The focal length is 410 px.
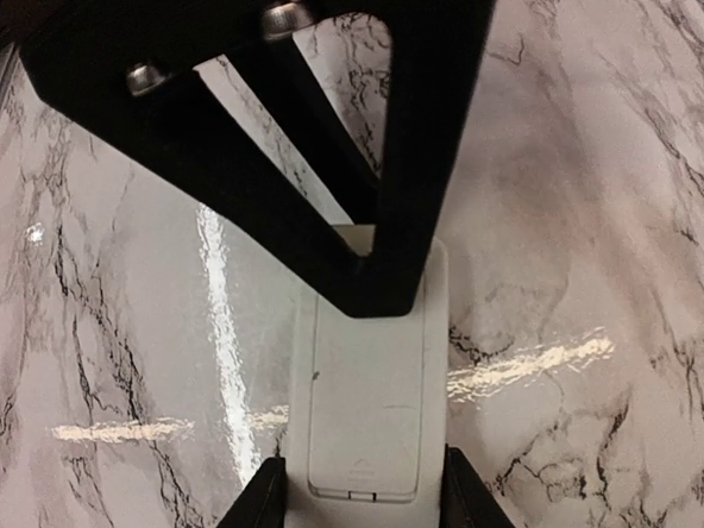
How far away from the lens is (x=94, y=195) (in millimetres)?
136

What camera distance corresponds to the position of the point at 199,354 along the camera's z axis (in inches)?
4.49

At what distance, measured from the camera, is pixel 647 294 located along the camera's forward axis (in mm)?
100

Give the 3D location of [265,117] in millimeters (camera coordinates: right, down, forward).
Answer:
(-30, -50, 132)

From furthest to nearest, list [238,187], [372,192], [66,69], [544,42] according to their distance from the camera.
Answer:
[544,42]
[372,192]
[238,187]
[66,69]

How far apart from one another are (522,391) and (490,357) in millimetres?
13

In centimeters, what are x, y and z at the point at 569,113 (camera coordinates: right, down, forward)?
(7.3, -5.0, 11.8)

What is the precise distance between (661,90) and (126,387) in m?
0.218

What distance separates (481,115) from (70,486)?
0.192m

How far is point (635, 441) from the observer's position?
0.295 feet

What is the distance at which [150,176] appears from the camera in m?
0.133

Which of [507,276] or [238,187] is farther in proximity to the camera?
[507,276]

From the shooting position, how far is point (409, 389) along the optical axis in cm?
8.4

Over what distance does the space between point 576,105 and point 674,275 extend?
0.065 m

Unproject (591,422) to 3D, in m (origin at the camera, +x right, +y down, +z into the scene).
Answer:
(0.066, 0.044, 0.094)

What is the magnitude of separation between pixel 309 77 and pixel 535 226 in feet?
0.243

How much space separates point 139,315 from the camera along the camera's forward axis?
0.394 feet

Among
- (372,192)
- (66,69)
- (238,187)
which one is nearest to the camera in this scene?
(66,69)

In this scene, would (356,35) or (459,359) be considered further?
(356,35)

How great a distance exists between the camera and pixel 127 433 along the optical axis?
11.1 centimetres

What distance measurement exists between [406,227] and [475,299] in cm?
5.0

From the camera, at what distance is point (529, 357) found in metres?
0.101
